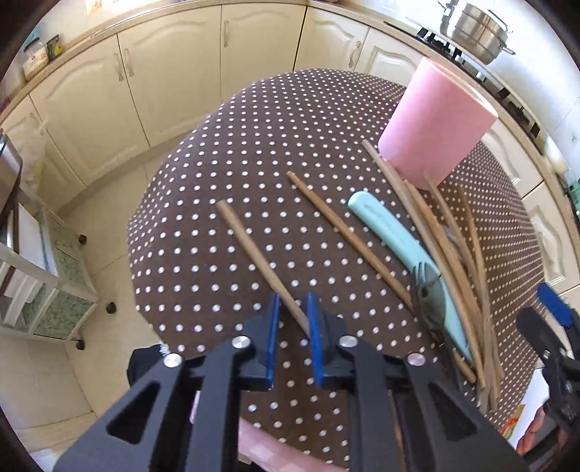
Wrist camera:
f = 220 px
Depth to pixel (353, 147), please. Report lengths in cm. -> About 19.0 centimetres from the camera.
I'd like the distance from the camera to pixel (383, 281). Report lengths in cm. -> Roughly 14.2 centimetres from the viewpoint.
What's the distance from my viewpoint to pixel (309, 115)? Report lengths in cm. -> Looks like 20.1 centimetres.
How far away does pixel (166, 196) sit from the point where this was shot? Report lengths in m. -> 0.141 metres, roughly.
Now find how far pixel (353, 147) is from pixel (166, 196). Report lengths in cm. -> Roughly 16.6 centimetres.
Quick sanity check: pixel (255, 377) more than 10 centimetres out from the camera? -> no
